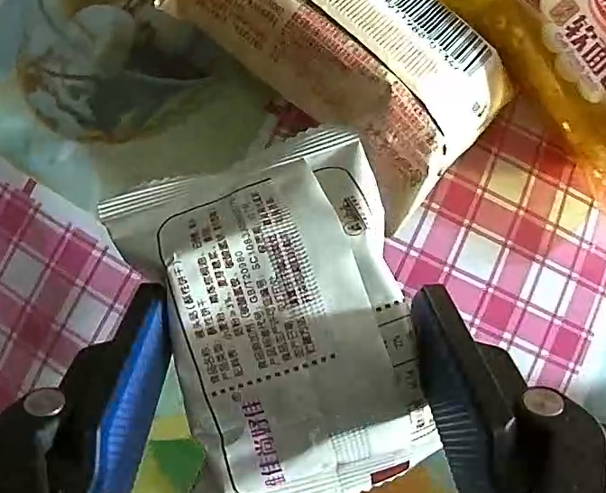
please estimate depth for the beige barcode packet at column 344, row 50
Roughly is fine.
Answer: 5 inches
closer one? the spot at pixel column 52, row 291 / the yellow bread packet at column 587, row 50
Answer: the yellow bread packet at column 587, row 50
how far the yellow bread packet at column 587, row 50 from the beige barcode packet at column 344, row 50
Roughly is fine.
Answer: 3 inches
Estimate the distance that separates the spot at pixel column 584, row 343 and the silver-white snack packet at column 280, row 339. Roughly is fine.
Answer: 4 inches
please estimate depth for the silver-white snack packet at column 280, row 339
Roughly is fine.
Answer: 4 inches
